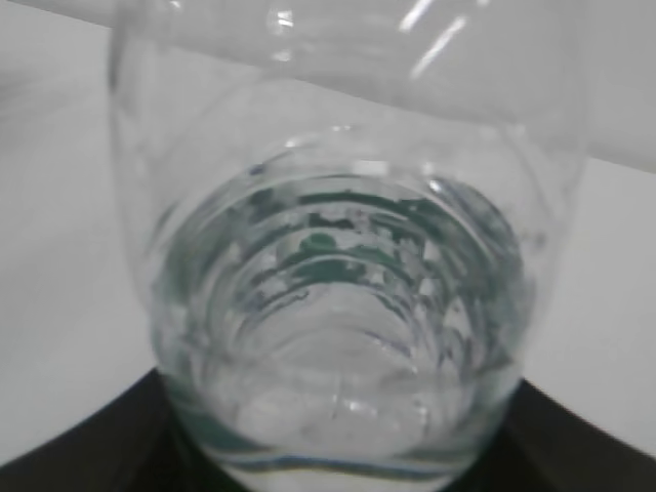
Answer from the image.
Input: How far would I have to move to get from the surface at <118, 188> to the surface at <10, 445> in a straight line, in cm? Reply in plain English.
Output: 19.6 centimetres or so.
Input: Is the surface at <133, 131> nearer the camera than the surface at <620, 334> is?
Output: no
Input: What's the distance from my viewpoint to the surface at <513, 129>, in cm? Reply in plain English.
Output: 43.7 centimetres or so.
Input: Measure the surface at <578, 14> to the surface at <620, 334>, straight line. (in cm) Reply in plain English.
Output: They're about 25.4 centimetres apart.
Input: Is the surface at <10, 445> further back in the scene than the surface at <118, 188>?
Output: no
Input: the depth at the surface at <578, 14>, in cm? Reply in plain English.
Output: Somewhere near 39.0 centimetres.
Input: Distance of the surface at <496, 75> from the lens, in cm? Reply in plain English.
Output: Estimated at 43.3 centimetres.
